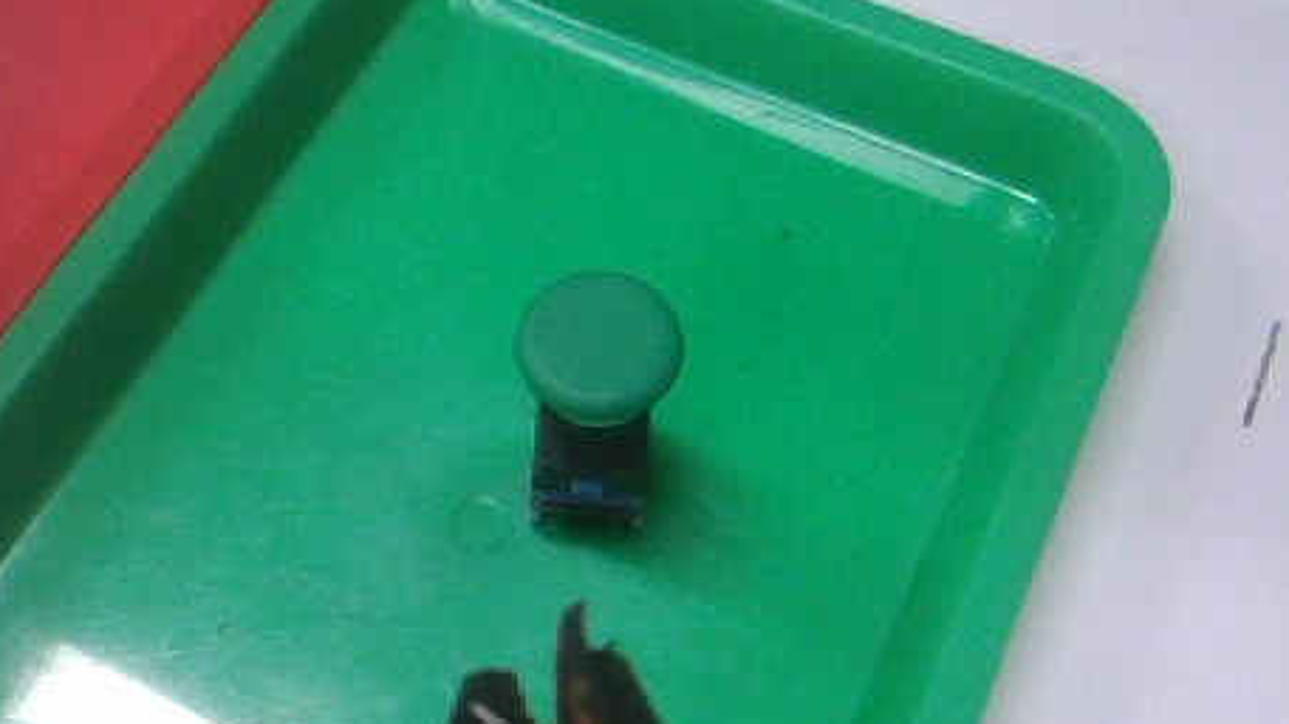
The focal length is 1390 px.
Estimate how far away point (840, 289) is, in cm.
40.5
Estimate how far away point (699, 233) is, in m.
0.415
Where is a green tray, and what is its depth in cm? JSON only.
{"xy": [128, 657], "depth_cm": 35.4}
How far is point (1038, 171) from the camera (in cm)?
41.3
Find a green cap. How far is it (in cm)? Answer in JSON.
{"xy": [600, 340], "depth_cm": 31.2}
